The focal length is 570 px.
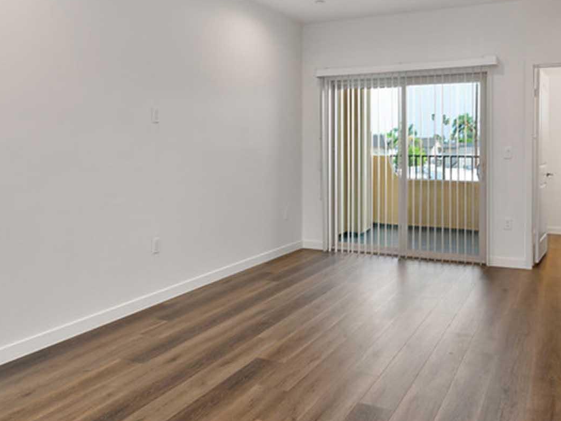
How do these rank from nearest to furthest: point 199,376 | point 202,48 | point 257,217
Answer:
point 199,376 < point 202,48 < point 257,217

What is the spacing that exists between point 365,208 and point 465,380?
3.44m

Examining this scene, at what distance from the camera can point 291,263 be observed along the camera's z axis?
5.50 metres

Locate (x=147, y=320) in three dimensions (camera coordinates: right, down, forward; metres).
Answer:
(-0.87, 0.70, 3.82)

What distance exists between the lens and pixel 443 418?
8.20ft

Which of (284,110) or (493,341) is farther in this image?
(284,110)

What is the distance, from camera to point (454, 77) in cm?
543

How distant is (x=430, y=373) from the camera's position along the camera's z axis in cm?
295

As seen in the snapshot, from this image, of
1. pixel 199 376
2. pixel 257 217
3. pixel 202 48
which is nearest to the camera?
pixel 199 376

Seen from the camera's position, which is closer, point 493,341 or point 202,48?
point 493,341

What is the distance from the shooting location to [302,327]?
11.9 feet

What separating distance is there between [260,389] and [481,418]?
0.97 metres

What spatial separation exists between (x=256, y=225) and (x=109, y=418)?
3.01 metres

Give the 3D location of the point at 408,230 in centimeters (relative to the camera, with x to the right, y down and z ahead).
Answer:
(130, 18, 583)

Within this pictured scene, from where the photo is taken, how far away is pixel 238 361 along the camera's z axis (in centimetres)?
310

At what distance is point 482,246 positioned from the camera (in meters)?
5.47

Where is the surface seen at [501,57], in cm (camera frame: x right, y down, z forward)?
(206, -144, 519)

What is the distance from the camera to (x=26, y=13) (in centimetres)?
304

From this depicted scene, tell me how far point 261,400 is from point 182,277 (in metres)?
1.92

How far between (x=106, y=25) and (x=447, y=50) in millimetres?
3340

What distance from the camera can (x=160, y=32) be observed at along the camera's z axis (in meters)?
3.99

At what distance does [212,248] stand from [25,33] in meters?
2.31

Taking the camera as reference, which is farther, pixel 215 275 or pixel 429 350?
pixel 215 275
